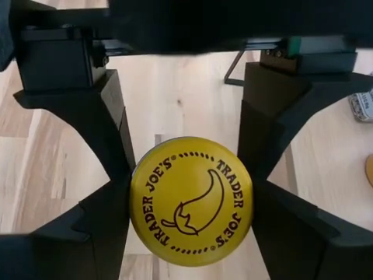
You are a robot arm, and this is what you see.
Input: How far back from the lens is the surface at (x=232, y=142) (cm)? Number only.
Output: 40.4
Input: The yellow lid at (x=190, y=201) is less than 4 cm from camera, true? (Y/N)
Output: N
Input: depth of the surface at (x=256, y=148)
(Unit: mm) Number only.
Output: 120
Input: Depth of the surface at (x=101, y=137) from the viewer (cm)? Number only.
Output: 10.0
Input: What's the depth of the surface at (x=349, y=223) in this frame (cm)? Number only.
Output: 6.9
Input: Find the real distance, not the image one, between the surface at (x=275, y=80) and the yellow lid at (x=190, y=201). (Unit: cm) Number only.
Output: 6.2
